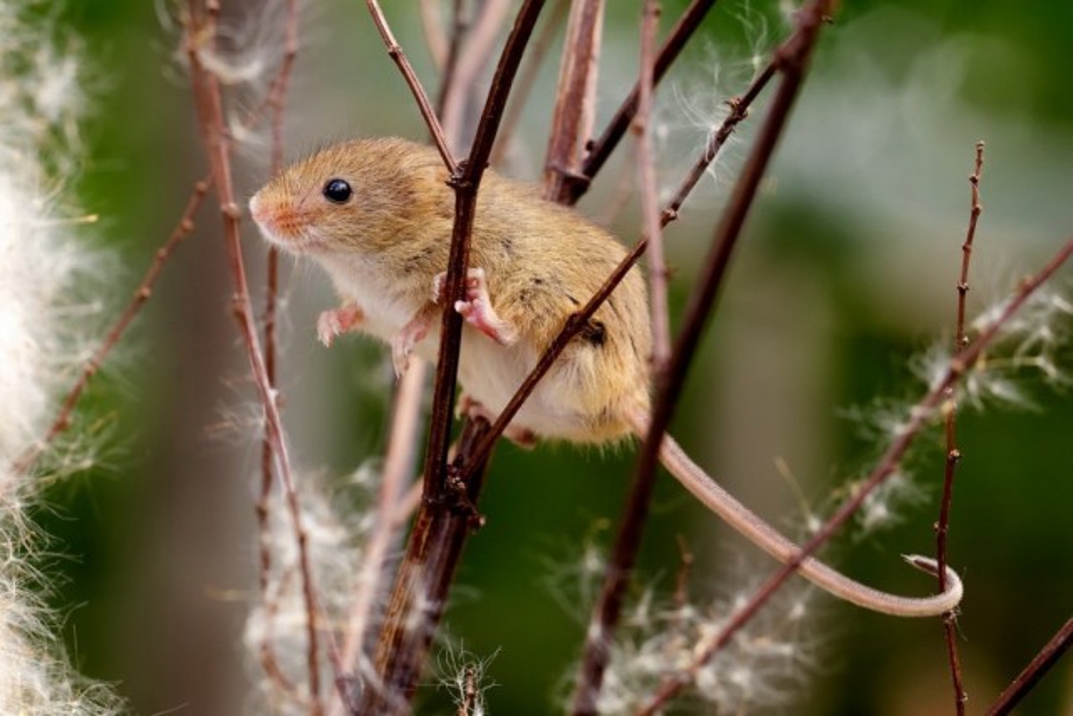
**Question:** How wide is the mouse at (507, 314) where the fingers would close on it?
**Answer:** 2.9 cm.

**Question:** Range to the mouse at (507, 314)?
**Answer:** 27.9 cm.

